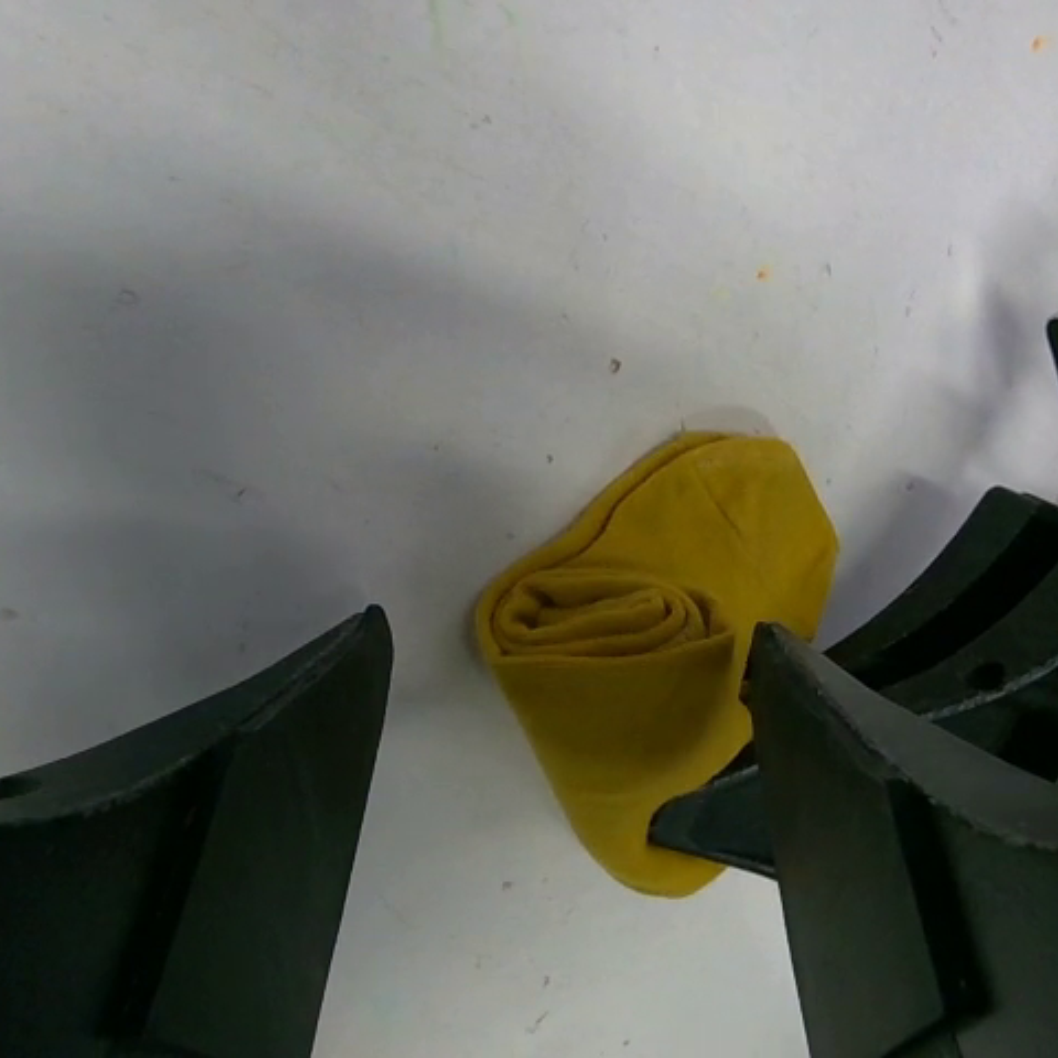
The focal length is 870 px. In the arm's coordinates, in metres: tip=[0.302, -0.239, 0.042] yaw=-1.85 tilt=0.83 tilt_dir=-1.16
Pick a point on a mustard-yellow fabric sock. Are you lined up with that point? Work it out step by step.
Mustard-yellow fabric sock: pixel (618, 629)
Spot straight below the gripper: (474, 577)
Offset right in the image: about 0.018 m
Offset up in the image: about -0.008 m
Image right, in the arm's axes = (cos(yaw), sin(yaw)) = (cos(-1.85), sin(-1.85)) = (-0.276, -0.961)
Image up, in the arm's axes = (-sin(yaw), cos(yaw)) = (0.961, -0.276)
Move = offset right * image right + offset up * image up = 0.018 * (-0.276, -0.961) + (-0.008) * (0.961, -0.276) = (-0.013, -0.015) m
Goal = tip + move = (0.302, -0.239) + (-0.013, -0.015) = (0.289, -0.254) m
Length of the move = sqrt((-0.013)^2 + (-0.015)^2) = 0.01985 m
Lined up (within 0.02 m)? 0.01985 < 0.02, so yes
